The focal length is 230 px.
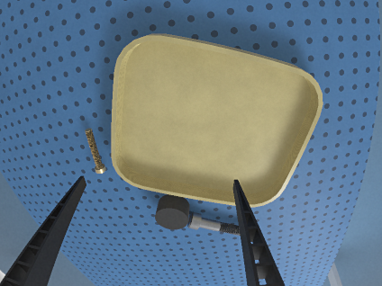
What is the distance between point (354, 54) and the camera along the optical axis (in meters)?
0.251

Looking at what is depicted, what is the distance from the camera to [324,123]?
0.309 meters

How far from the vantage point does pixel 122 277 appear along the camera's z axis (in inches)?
23.58

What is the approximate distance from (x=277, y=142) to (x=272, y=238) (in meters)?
0.246

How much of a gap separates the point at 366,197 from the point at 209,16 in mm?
1754

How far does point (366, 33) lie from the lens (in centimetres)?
23.3

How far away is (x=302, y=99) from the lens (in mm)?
291

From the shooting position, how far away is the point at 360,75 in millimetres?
265

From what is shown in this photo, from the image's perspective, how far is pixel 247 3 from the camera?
0.780ft

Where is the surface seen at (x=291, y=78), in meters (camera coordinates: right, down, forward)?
(0.131, -0.084, 0.278)

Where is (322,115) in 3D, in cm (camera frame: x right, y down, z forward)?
(19.3, -3.9, 30.3)

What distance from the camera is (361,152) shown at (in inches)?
12.96

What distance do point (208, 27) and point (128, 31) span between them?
101 millimetres

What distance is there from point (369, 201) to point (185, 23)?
6.041 ft

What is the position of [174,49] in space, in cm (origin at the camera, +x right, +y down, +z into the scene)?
(-2.1, -11.5, 27.2)

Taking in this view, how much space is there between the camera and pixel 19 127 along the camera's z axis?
0.353 metres
